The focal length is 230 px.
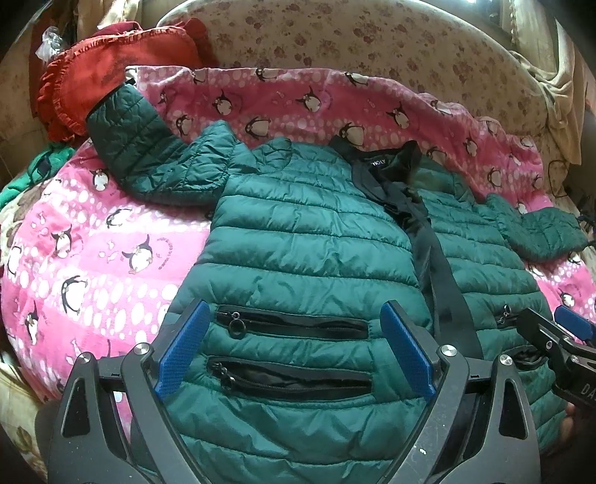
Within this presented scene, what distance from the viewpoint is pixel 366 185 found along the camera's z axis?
32.9 centimetres

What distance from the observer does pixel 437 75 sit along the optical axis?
1.128 ft

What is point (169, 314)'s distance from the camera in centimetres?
15.5

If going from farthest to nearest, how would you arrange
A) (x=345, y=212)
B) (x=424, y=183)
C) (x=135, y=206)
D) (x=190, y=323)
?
(x=424, y=183) → (x=135, y=206) → (x=345, y=212) → (x=190, y=323)

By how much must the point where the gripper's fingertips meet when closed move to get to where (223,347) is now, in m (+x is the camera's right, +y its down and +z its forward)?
(-0.050, 0.038, 0.014)

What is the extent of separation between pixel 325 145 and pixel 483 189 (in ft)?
1.284

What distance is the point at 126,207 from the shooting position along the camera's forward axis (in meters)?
0.298

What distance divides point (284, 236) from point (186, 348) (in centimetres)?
14.8

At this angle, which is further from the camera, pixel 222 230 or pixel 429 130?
pixel 429 130

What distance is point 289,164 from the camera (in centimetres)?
35.2

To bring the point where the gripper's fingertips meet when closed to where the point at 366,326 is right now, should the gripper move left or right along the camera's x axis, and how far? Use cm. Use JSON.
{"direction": "right", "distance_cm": 5.3}

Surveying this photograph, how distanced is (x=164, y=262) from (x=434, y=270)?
277mm

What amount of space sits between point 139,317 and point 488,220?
506 mm

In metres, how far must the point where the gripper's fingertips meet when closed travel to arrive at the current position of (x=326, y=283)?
0.060

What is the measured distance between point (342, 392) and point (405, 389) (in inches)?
1.72

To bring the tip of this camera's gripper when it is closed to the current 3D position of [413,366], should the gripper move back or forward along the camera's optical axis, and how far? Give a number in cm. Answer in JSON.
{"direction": "back", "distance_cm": 5.8}

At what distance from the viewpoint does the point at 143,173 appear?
0.330 m

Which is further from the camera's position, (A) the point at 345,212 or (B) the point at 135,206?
(B) the point at 135,206

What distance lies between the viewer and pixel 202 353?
5.55 inches

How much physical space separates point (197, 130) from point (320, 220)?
14.50 inches

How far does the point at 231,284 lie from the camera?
17.8cm

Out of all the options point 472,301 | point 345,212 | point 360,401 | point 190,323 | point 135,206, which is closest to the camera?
point 190,323

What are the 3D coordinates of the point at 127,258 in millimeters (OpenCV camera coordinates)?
(-196, 17, 217)

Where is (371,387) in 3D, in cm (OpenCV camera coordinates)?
(5.0, 9.5, 12.5)

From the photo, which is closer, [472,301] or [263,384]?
[263,384]

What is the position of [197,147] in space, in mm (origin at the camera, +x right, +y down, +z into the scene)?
(-140, -138, 287)

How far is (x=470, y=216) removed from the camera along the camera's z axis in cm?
29.9
